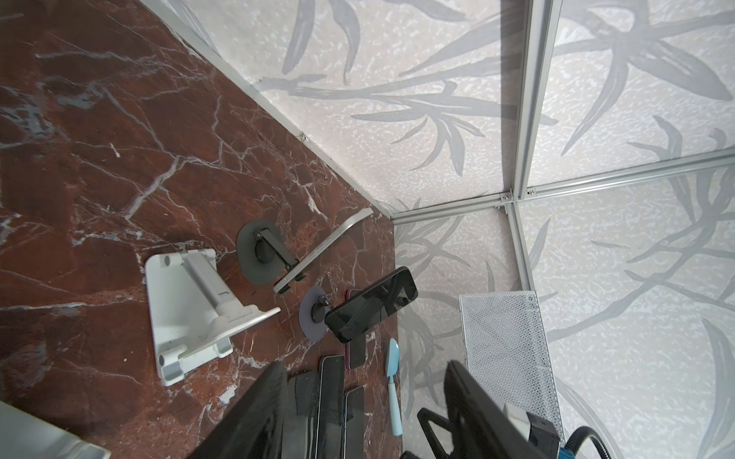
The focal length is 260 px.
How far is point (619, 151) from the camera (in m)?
0.595
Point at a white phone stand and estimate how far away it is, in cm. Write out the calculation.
Pixel: (197, 311)
Edges: (171, 253), (226, 355)
Size in the image = sqrt((226 - 171)^2 + (355 - 253)^2) = 116 px
Actual size ≈ 11.6 cm
Depth = focal length * actual size / size in the image = 260 * 11.6 / 116 = 26.0 cm
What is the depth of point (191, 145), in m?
0.292
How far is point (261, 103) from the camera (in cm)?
42.0
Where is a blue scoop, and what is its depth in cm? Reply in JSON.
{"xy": [391, 359], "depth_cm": 66.7}
